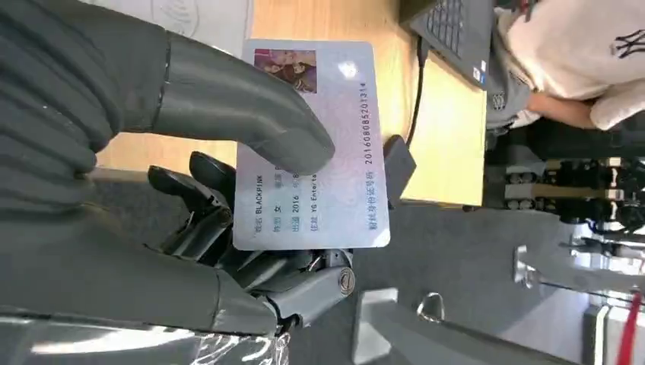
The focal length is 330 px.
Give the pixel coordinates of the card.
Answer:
[319,174]

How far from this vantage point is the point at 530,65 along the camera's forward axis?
0.801m

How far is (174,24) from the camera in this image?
207mm

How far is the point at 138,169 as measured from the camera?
19.7 centimetres
